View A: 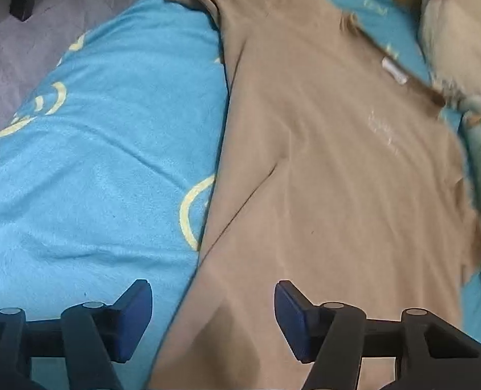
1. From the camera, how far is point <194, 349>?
approximately 23.2 cm
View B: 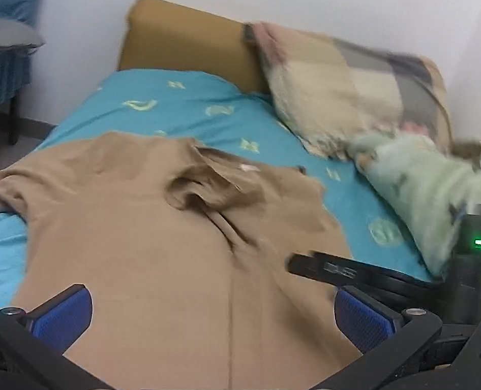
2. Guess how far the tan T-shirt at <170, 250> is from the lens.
approximately 39.6 cm
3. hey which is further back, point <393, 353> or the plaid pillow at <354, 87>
the plaid pillow at <354, 87>
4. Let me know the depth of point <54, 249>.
approximately 32.4 cm
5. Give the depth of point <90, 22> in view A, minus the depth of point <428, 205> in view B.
20.0 cm
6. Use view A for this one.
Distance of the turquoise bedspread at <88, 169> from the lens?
approximately 25.1 cm
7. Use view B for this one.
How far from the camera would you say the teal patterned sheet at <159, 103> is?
approximately 74.0 cm
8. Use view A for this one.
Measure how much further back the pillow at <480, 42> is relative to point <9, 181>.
approximately 56.9 cm
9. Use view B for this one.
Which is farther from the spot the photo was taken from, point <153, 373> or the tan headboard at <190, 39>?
the tan headboard at <190, 39>
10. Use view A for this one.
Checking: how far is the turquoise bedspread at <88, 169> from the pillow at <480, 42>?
approximately 99.2 cm
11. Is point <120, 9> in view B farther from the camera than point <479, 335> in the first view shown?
yes
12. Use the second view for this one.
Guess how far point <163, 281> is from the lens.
approximately 35.3 cm
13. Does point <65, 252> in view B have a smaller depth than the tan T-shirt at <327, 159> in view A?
yes
